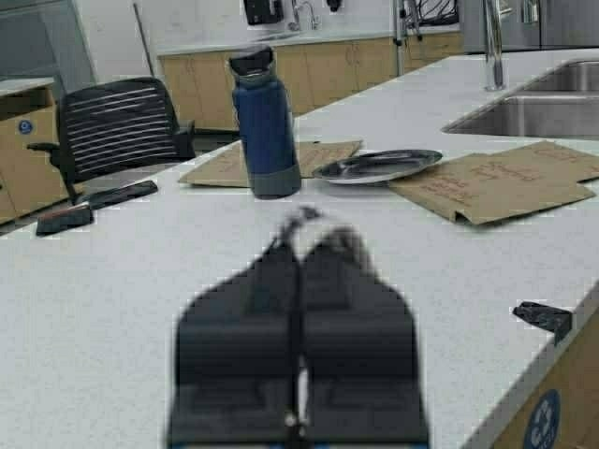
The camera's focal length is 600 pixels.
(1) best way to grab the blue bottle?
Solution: Upright, around the middle of its body
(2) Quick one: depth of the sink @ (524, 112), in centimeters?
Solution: 133 cm
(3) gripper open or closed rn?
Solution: It looks closed, with the two black fingers together.
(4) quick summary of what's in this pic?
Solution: A blurry black gripper over a speckled white counter with a blue bottle, a shiny metal plate, flattened brown paper and a sink, plus an office chair and wooden cabinets behind.
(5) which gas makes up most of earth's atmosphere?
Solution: Nitrogen
